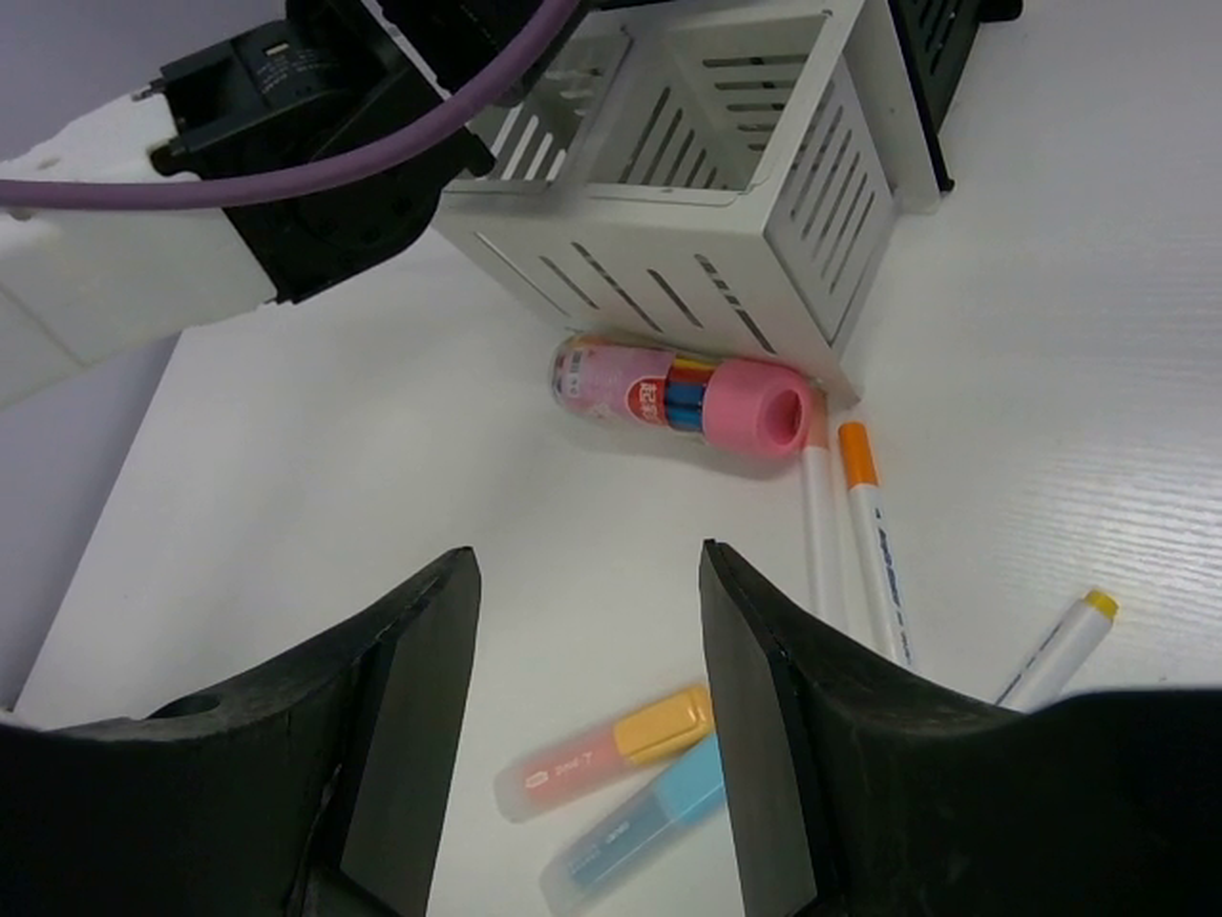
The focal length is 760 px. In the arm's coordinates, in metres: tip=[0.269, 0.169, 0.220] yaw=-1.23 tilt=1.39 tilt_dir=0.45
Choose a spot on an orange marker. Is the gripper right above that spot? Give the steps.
Orange marker: at (569, 768)
Where the gripper would land: (865, 706)
Gap right in the image ≈ -0.137 m
Gap up in the image ≈ -0.015 m
Image right, in the arm's axes = (cos(yaw), sin(yaw)) = (cos(-1.23), sin(-1.23)) = (0.334, -0.942)
Image up, in the arm's axes = (-sin(yaw), cos(yaw)) = (0.942, 0.334)
Move = gap right * image right + gap up * image up = -0.137 * (0.334, -0.942) + (-0.015) * (0.942, 0.334) = (-0.060, 0.124) m
Goal = tip + move = (0.269, 0.169) + (-0.060, 0.124) = (0.209, 0.293) m
Distance to move = sqrt((-0.060)^2 + 0.124^2) = 0.138 m
Lined up (within 0.02 m)? 0.138 >= 0.02, so no
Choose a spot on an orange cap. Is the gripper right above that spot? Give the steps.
Orange cap: at (854, 444)
Where the gripper would land: (865, 706)
Gap right in the image ≈ 0.018 m
Gap up in the image ≈ 0.106 m
Image right, in the arm's axes = (cos(yaw), sin(yaw)) = (cos(-1.23), sin(-1.23)) = (0.334, -0.942)
Image up, in the arm's axes = (-sin(yaw), cos(yaw)) = (0.942, 0.334)
Move = gap right * image right + gap up * image up = 0.018 * (0.334, -0.942) + 0.106 * (0.942, 0.334) = (0.106, 0.018) m
Goal = tip + move = (0.269, 0.169) + (0.106, 0.018) = (0.375, 0.187) m
Distance to move = sqrt(0.106^2 + 0.018^2) = 0.108 m
Lined up (within 0.02 m)? 0.108 >= 0.02, so no
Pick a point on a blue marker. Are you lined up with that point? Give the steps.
Blue marker: at (690, 791)
Where the gripper would land: (865, 706)
Gap right in the image ≈ -0.072 m
Gap up in the image ≈ -0.029 m
Image right, in the arm's axes = (cos(yaw), sin(yaw)) = (cos(-1.23), sin(-1.23)) = (0.334, -0.942)
Image up, in the arm's axes = (-sin(yaw), cos(yaw)) = (0.942, 0.334)
Move = gap right * image right + gap up * image up = -0.072 * (0.334, -0.942) + (-0.029) * (0.942, 0.334) = (-0.051, 0.058) m
Goal = tip + move = (0.269, 0.169) + (-0.051, 0.058) = (0.218, 0.227) m
Distance to move = sqrt((-0.051)^2 + 0.058^2) = 0.077 m
Lined up (within 0.02 m)? 0.077 >= 0.02, so no
